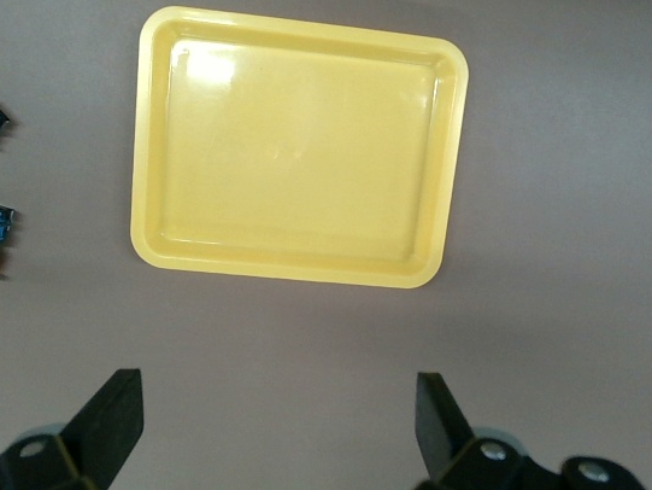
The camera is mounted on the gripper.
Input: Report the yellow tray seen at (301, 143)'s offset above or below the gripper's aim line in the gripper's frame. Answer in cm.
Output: up by 9.4 centimetres
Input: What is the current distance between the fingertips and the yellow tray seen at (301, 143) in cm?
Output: 36.9 centimetres
